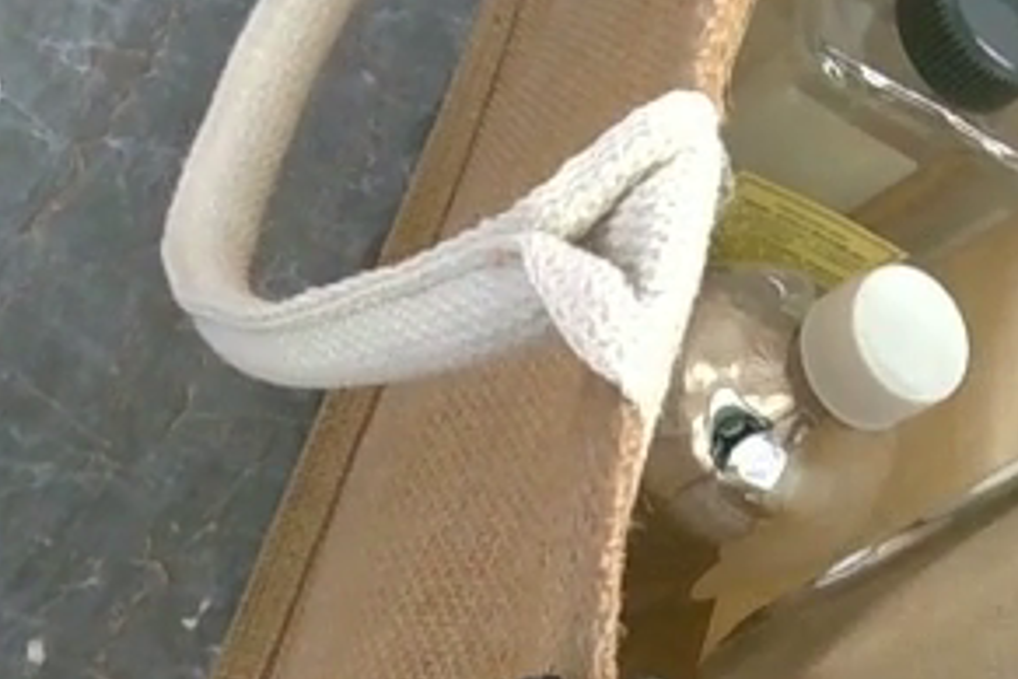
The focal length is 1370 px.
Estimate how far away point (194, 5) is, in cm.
39.2
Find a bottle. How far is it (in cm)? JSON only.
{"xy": [897, 68], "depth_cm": 28.4}
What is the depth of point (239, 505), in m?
0.37
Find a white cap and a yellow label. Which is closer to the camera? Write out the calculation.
White cap: pixel (883, 337), depth ≈ 26.5 cm
Yellow label: pixel (767, 225), depth ≈ 32.8 cm
Depths: 26.5 < 32.8
Closer to the camera: white cap
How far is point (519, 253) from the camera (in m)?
0.14
